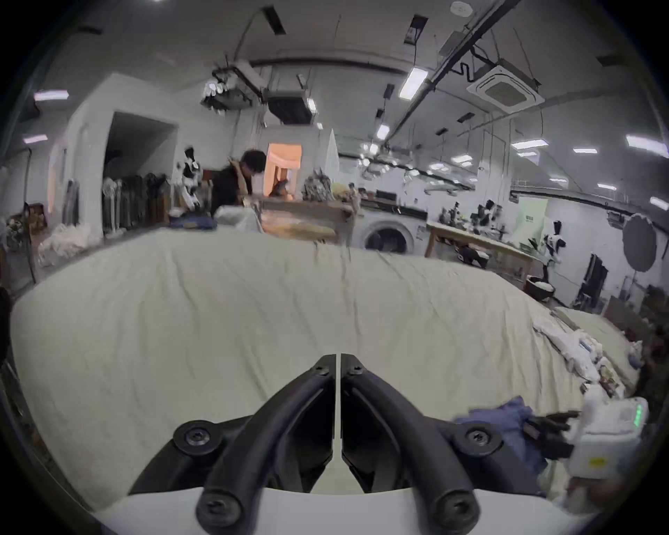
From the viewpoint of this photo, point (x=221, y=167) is 4.85 m away.
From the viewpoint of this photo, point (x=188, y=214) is 2.89 m away.
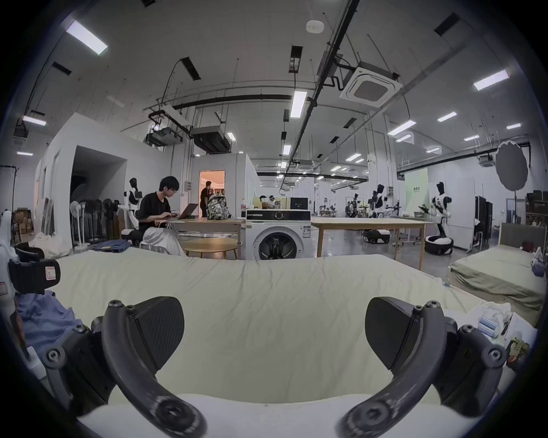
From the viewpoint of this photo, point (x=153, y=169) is 4.68 m away.
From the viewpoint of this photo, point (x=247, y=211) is 1.43 m away.
